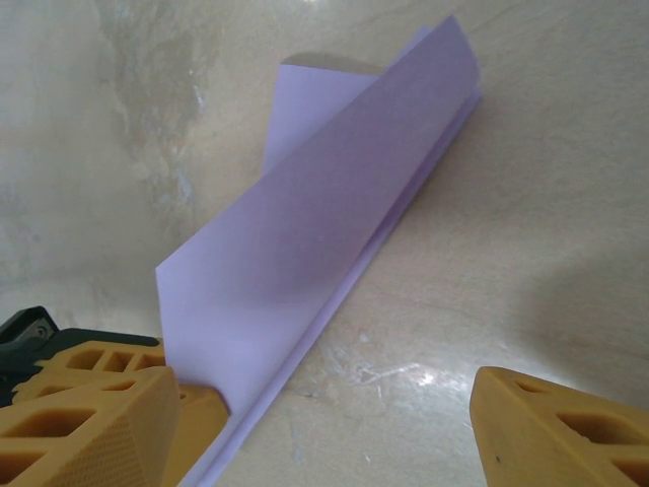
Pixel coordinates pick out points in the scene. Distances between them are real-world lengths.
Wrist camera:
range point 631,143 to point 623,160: 0.4cm
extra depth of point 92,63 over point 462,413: 11.2cm
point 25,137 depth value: 33.4cm
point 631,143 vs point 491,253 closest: Point 631,143
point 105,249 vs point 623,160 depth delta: 18.3cm
